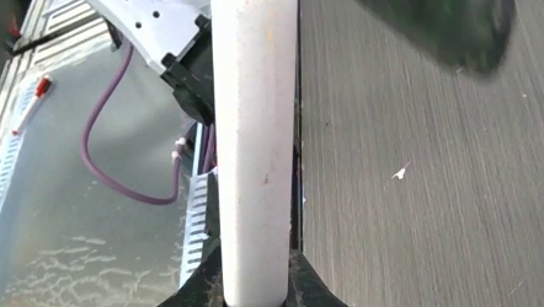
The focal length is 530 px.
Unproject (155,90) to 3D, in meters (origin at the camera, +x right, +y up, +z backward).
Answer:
(-0.160, 0.086, -0.737)

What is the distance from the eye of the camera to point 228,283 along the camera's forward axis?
100 millimetres

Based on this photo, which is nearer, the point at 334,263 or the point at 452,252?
the point at 452,252

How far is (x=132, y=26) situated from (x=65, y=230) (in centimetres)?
32.3

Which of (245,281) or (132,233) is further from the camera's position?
(132,233)

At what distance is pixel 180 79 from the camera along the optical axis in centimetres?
48.2

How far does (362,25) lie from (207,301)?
0.562m

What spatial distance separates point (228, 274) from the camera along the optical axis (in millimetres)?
100

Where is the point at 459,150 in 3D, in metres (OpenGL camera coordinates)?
(0.168, 0.002, -0.480)

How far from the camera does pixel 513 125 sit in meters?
0.468

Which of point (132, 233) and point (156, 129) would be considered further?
point (156, 129)

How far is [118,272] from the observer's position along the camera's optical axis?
58.9 centimetres

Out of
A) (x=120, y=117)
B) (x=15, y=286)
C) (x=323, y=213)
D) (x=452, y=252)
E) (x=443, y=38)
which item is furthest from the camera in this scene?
(x=120, y=117)

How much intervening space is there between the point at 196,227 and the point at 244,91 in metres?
0.504

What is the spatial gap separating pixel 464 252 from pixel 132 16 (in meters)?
0.344

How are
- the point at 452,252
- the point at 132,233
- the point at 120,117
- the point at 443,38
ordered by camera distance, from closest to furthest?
the point at 443,38, the point at 452,252, the point at 132,233, the point at 120,117

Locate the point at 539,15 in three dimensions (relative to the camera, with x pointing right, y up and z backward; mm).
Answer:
(254, 131, -518)

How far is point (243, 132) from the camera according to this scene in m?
0.084

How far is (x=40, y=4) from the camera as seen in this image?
1082 mm

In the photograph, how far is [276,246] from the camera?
96mm

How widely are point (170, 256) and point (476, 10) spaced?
51.6cm

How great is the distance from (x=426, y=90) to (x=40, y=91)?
623 millimetres

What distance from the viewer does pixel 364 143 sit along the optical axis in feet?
1.747
